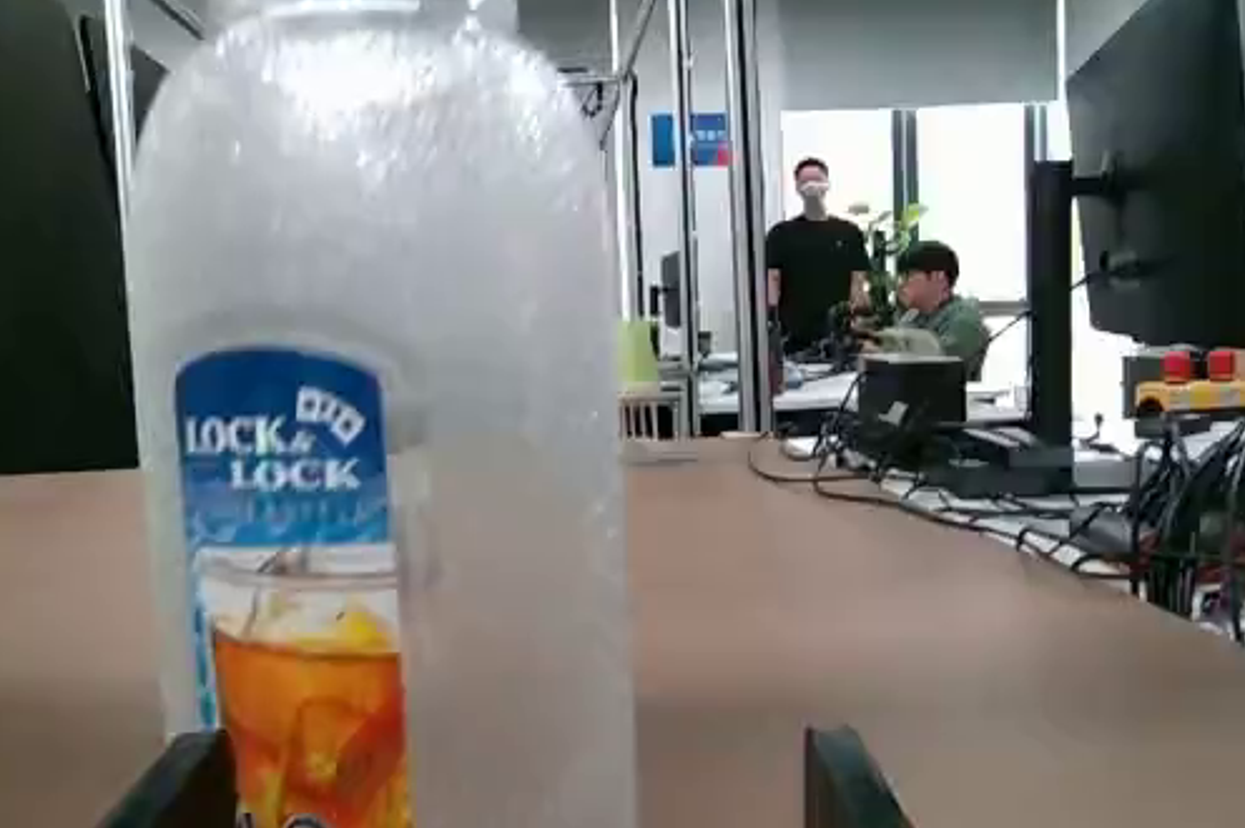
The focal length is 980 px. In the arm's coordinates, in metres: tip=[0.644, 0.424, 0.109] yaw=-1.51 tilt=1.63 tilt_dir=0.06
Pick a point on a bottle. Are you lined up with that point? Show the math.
Bottle: pixel (367, 227)
Going straight down, the gripper lands at: (527, 735)
Offset right in the picture ~ -0.020 m
Offset up in the picture ~ -0.005 m (as if seen from straight overhead; perspective puts the point's pixel above the landing spot)
Picture right, in the arm's axes = (cos(yaw), sin(yaw)) = (cos(-1.51), sin(-1.51)) = (0.061, -0.998)
Picture up, in the arm's axes = (-sin(yaw), cos(yaw)) = (0.998, 0.061)
Move = offset right * picture right + offset up * picture up = -0.020 * (0.061, -0.998) + (-0.005) * (0.998, 0.061) = (-0.006, 0.020) m
New position = tip + move = (0.644, 0.424) + (-0.006, 0.020) = (0.638, 0.444) m
Length of the move = sqrt((-0.006)**2 + 0.020**2) = 0.021 m
Lined up (within 0.02 m)? 0.021 >= 0.02, so no
